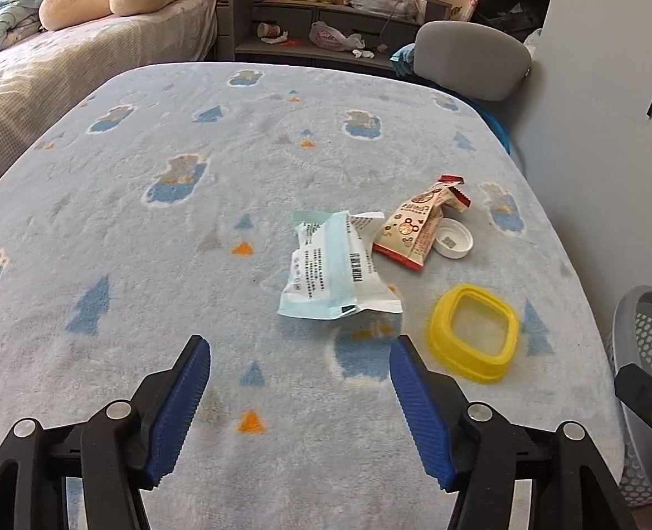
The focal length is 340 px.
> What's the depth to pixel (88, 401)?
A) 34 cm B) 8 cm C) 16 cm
C
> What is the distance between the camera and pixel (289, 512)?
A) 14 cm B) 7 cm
A
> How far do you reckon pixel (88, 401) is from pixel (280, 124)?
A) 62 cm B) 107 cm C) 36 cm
C
